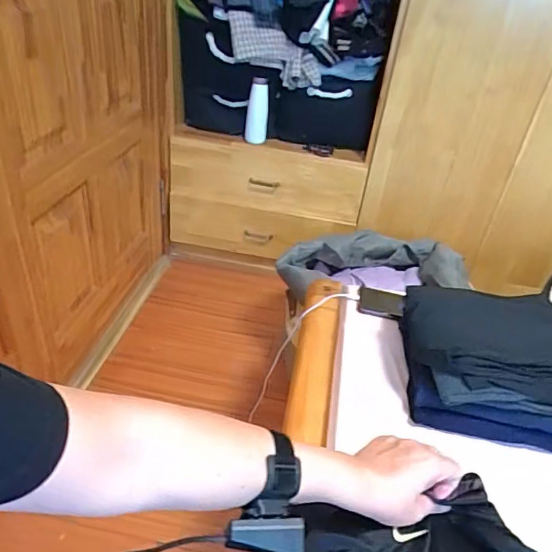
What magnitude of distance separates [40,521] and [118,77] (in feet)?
3.478

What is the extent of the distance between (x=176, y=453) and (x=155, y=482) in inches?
1.02

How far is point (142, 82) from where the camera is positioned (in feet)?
4.492

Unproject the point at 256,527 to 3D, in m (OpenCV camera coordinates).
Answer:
(-0.018, 0.223, 0.415)

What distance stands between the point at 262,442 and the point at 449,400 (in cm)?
27.5

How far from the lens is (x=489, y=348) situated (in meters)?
0.595

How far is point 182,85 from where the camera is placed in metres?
1.578

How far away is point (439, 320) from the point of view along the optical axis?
2.006 ft

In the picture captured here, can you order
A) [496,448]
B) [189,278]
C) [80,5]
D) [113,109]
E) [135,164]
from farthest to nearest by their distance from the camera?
1. [189,278]
2. [135,164]
3. [113,109]
4. [80,5]
5. [496,448]

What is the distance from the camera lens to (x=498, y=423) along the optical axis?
2.003 ft

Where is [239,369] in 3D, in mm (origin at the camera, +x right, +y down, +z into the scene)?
(-113, 286, 1430)

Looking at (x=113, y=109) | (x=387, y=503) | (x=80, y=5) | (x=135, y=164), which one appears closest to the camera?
(x=387, y=503)

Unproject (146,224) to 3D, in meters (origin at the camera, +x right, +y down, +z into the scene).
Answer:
(-0.446, -0.178, 1.612)

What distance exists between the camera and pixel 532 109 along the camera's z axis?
1.393m

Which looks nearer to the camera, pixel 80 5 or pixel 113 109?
pixel 80 5

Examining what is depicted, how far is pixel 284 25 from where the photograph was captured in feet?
3.898

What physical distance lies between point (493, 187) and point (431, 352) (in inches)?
40.84

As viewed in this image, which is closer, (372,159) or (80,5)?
(80,5)

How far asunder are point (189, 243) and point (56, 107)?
0.865 m

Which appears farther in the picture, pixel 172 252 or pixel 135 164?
pixel 172 252

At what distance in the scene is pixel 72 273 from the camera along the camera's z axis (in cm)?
114.3

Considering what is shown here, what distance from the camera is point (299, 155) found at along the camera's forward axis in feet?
5.074
